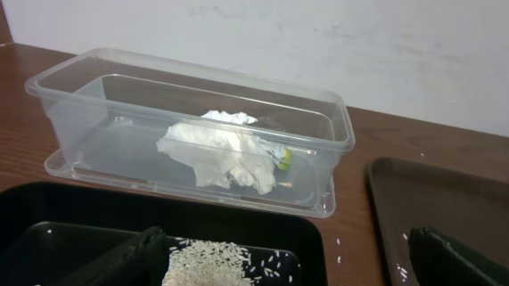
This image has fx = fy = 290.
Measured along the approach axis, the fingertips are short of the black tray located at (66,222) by 13.3 cm.
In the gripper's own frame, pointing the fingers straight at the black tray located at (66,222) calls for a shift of 20.5 cm left and 11.4 cm down.
